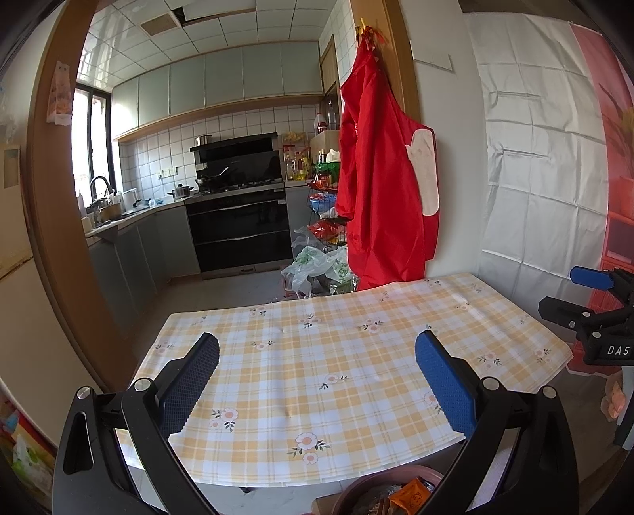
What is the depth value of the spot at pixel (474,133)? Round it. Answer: Roughly 68 centimeters
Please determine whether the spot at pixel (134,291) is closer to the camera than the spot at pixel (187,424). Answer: No
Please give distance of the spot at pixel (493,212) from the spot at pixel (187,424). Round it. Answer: Roughly 120 centimeters
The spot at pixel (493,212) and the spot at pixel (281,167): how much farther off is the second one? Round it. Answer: Roughly 158 centimeters
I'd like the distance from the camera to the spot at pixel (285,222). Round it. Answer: Roughly 213 centimeters
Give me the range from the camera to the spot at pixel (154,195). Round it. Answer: Roughly 227 centimeters
